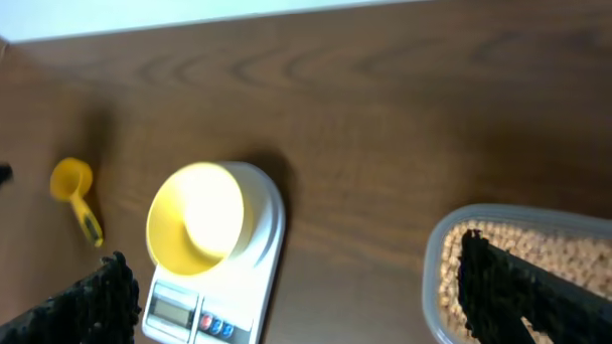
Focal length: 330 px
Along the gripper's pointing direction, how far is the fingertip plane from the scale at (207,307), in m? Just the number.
0.192
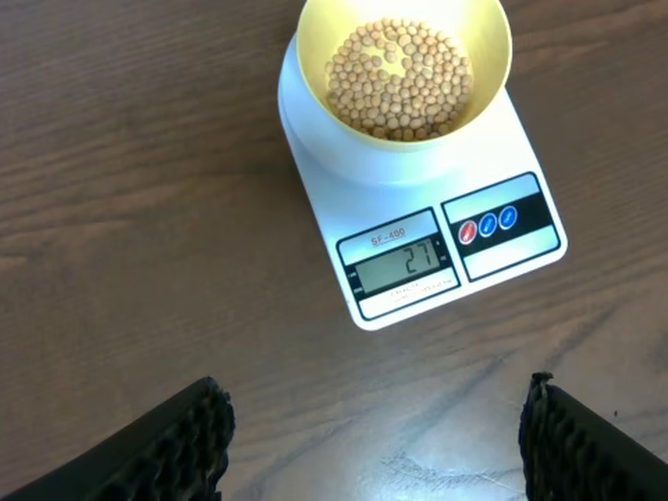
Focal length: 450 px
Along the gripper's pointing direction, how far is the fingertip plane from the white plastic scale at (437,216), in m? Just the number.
0.205
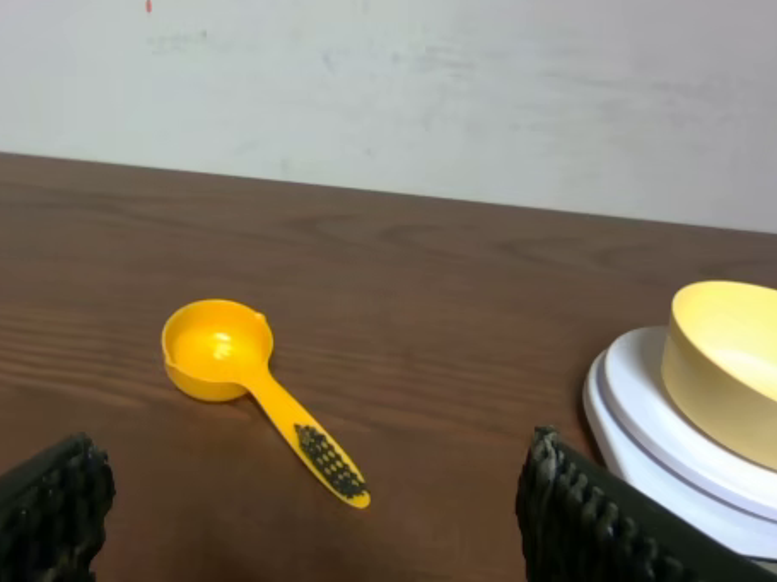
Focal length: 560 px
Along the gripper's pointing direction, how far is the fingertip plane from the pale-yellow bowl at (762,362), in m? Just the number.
0.197
